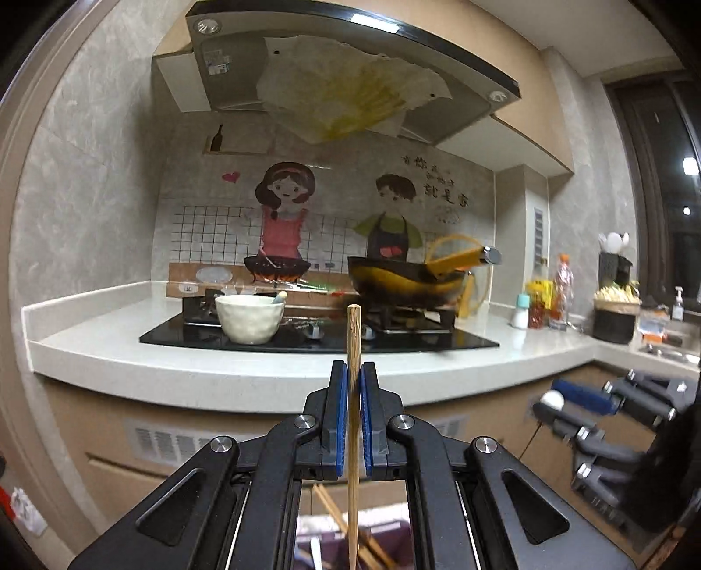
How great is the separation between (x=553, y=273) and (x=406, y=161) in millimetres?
782

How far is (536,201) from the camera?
95.5 centimetres

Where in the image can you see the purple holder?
(389, 545)

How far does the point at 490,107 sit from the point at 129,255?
1.19 meters

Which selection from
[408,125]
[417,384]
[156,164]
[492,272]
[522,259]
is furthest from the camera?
[492,272]

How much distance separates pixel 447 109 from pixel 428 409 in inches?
34.52

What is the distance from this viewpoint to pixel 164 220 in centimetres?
74.5

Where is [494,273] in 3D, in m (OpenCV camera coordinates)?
(0.664, -0.104, 1.128)

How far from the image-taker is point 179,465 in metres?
0.30

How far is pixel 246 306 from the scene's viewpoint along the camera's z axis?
37.9cm

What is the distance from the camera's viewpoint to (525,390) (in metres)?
0.50

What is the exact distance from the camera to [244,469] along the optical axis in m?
0.07

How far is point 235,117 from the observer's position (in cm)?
76.3

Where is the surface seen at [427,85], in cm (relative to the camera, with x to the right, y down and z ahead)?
(21.9, -60.8, 58.2)

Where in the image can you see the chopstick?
[352, 394]

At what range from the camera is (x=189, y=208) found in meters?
0.77

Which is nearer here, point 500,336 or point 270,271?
point 500,336

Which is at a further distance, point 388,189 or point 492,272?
point 492,272

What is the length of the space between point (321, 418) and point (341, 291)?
872 mm
